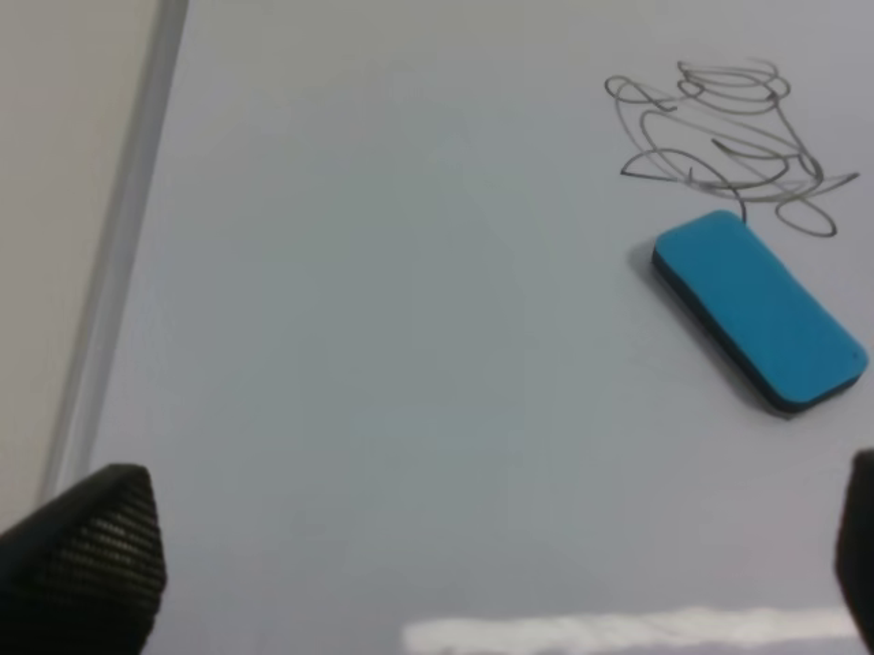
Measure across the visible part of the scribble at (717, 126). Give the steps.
Actual size ≈ 14.5 cm
Endpoints: (605, 82), (853, 179)
Apparent size = √((853 − 605)² + (179 − 82)²) = 266 px
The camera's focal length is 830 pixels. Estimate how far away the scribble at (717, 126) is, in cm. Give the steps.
Depth = focal length × actual size ÷ apparent size = 830 × 14.5 ÷ 266 = 45.2 cm
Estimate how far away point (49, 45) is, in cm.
43.9
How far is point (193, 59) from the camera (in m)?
0.513
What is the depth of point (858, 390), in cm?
37.4
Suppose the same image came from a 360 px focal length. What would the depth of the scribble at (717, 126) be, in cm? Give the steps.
Depth = focal length × actual size ÷ apparent size = 360 × 14.5 ÷ 266 = 19.6 cm
